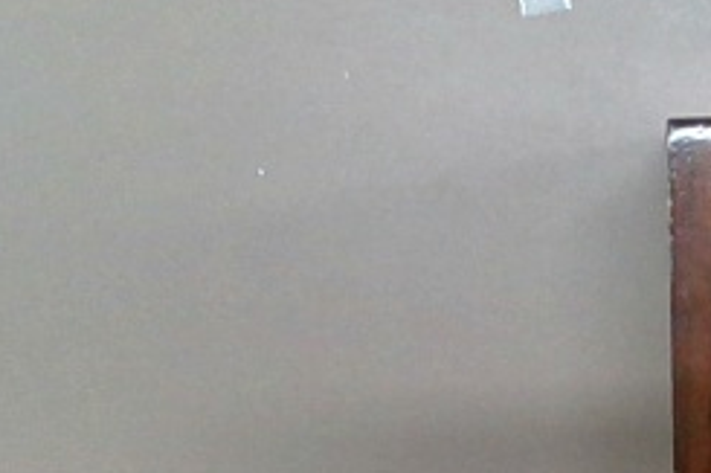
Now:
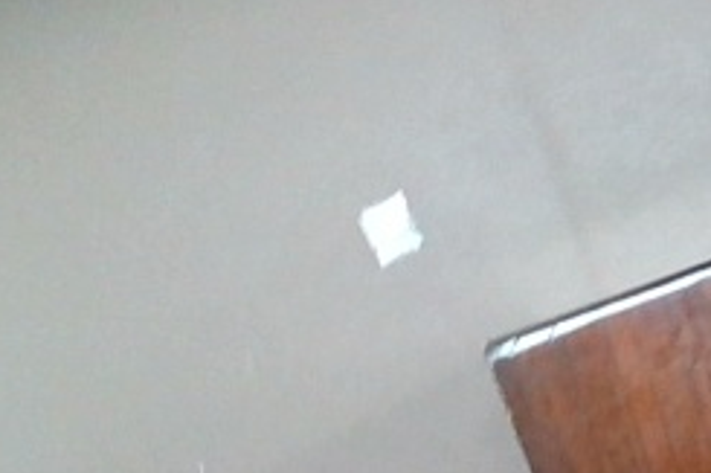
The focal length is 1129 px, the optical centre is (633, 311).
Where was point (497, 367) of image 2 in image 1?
[674, 148]
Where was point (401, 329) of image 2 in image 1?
[518, 93]
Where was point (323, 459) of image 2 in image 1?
[390, 202]
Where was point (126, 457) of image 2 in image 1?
[184, 128]
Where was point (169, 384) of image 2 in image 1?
[254, 67]
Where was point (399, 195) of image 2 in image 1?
out of view
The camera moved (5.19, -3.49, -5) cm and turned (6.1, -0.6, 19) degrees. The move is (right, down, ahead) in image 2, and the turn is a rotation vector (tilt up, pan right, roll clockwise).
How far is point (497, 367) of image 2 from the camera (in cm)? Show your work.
Match in image 1: (674, 148)
Lens distortion: small
Without the rotation = (674, 148) rotated by (-6.1, 0.6, -19) degrees = (650, 261)
Disparity in x = 650 - 497 = 153 px
Pixels from centre = 650 - 633 = 17 px
Depth = (focal length · move right - pixels from centre · move ahead) / disparity = (1129 · 5.19 - 17 · (-5)) / 153 = (5859.51 - (-85)) / 153 = 5944.51 / 153 = 38.9 cm
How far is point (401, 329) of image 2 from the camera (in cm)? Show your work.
Match in image 1: (518, 93)
Lens distortion: small
Without the rotation = (518, 93) rotated by (-6.1, 0.6, -19) degrees = (487, 260)
Disparity in x = 487 - 401 = 86 px
Pixels from centre = 487 - 633 = -146 px
Depth = (focal length · move right - pixels from centre · move ahead) / disparity = (1129 · 5.19 - (-146) · (-5)) / 86 = (5859.51 - 730) / 86 = 5129.51 / 86 = 59.6 cm
